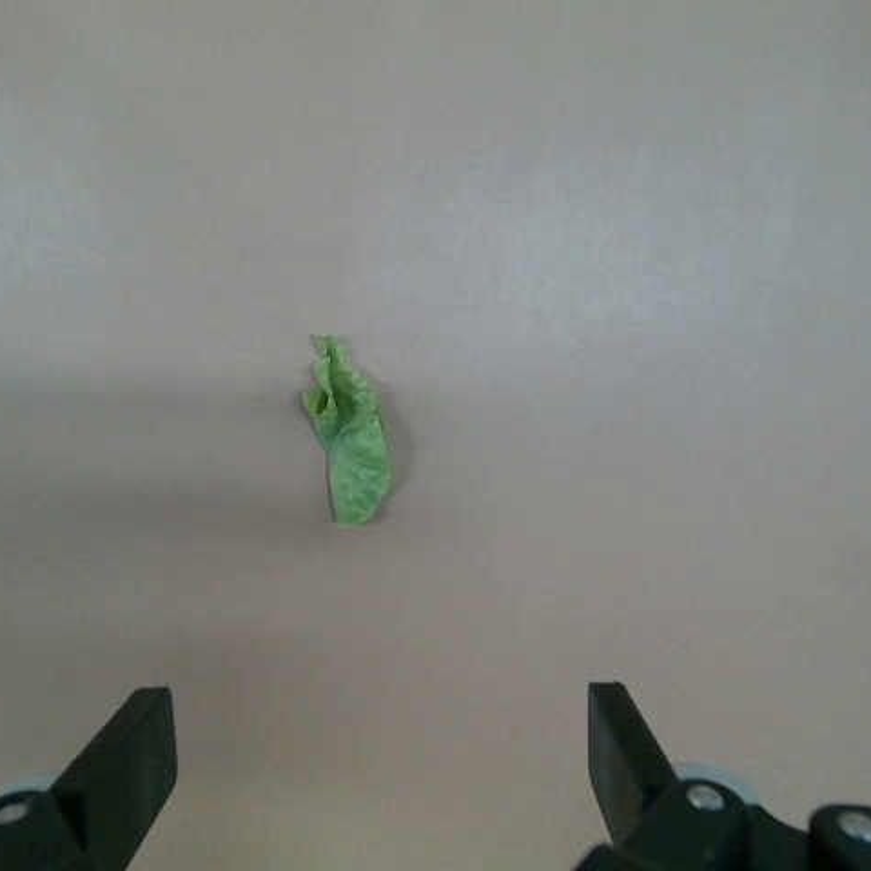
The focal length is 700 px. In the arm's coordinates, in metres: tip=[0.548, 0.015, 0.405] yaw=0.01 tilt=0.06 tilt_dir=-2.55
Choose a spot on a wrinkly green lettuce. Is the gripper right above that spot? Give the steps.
Wrinkly green lettuce: at (342, 407)
Where the gripper would land: (435, 439)
Offset right in the picture ≈ -0.072 m
Offset up in the picture ≈ 0.027 m
Picture right, in the arm's axes = (cos(yaw), sin(yaw)) = (cos(0.01), sin(0.01)) = (1.000, 0.010)
Picture up, in the arm's axes = (-sin(yaw), cos(yaw)) = (-0.010, 1.000)
Move = offset right · picture right + offset up · picture up = -0.072 · (1.000, 0.010) + 0.027 · (-0.010, 1.000) = (-0.072, 0.026) m
Goal = tip + move = (0.548, 0.015) + (-0.072, 0.026) = (0.476, 0.041) m
Length of the move = √((-0.072)² + 0.026²) = 0.077 m
Lined up (within 0.02 m)? 0.077 ≥ 0.02, so no
